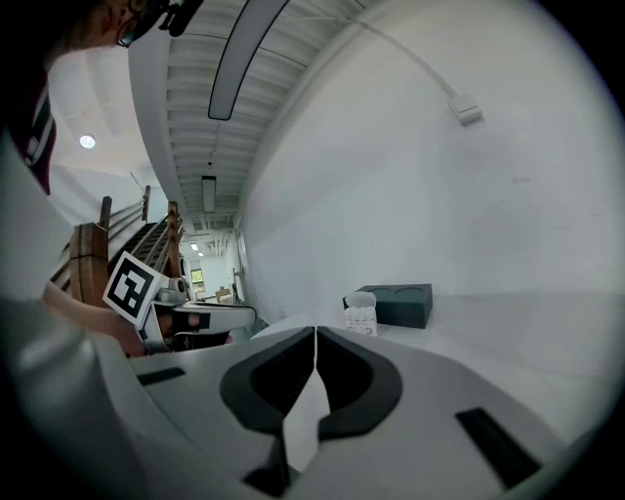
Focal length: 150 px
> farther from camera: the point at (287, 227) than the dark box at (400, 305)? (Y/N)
Y
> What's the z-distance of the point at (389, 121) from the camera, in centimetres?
44.7 centimetres
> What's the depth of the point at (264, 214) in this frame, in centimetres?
159.9 centimetres
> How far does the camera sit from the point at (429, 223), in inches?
16.6 inches
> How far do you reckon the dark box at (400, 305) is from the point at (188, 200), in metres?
3.510 metres
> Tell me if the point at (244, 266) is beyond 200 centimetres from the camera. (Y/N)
Y
